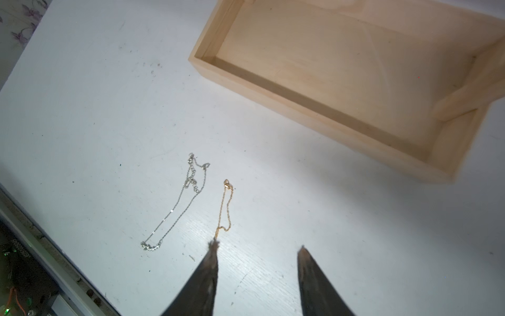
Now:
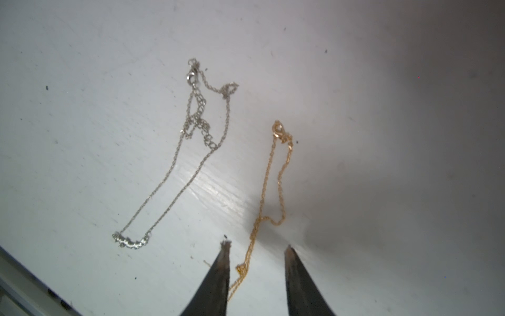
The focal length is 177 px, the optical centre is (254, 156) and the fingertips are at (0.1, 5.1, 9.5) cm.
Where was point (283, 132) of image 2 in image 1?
[229, 184]
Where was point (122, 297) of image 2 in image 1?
[139, 286]
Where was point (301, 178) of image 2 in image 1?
[237, 206]
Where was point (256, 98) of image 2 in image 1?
[217, 169]
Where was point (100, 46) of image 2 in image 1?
[150, 147]
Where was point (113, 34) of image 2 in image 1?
[157, 142]
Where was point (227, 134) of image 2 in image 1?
[204, 186]
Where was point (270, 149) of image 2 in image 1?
[223, 192]
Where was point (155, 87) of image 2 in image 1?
[173, 164]
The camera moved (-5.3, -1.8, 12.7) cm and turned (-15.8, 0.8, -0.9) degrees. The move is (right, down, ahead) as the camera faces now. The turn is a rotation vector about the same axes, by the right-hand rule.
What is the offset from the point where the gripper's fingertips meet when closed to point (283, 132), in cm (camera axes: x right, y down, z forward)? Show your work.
Match in image 1: (229, 184)
Lens distortion: small
Without the rotation = (229, 184) rotated by (15.8, -0.8, 0.9) degrees = (227, 134)
Shift in x = 227 - 283 = -56 px
Pixels from centre = 227 - 254 = -27 px
Depth = (focal length · move right - pixels from centre · move ahead) / shift = (177 · (-5.3) - (-27) · 12.7) / (-56) = (-938.1 - (-342.9)) / (-56) = -595.2 / (-56) = 10.6 cm
Right of the camera = (x - centre x) · depth / focal length = (283 - 254) · 10.6 / 177 = 1.7 cm
Down from the camera = (y - centre y) · depth / focal length = (132 - 156) · 10.6 / 177 = -1.4 cm
From the fingertips = (right, down, depth) - fingertips = (1.7, -1.4, 10.6) - (0.1, 5.1, 9.5) = (1.6, -6.5, 1.1) cm
Between the fingers? no
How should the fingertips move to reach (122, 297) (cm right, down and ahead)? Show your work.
Match in image 1: (139, 286)
Lens distortion: small
Without the rotation = (139, 286) rotated by (15.8, -0.8, 0.9) degrees = (150, 221)
Shift in y = 221 - 297 = -76 px
Pixels from centre = 221 - 156 = 65 px
Depth = (focal length · move down - pixels from centre · move ahead) / shift = (177 · (-1.8) - 65 · 12.7) / (-76) = (-318.6 - 825.5) / (-76) = -1144.1 / (-76) = 15.1 cm
Right of the camera ≈ -11.3 cm
Down from the camera ≈ 11.2 cm
From the fingertips = (right, down, depth) - fingertips = (-11.3, 11.2, 15.1) - (0.1, 5.1, 9.5) = (-11.4, 6.1, 5.6) cm
Between the fingers? no
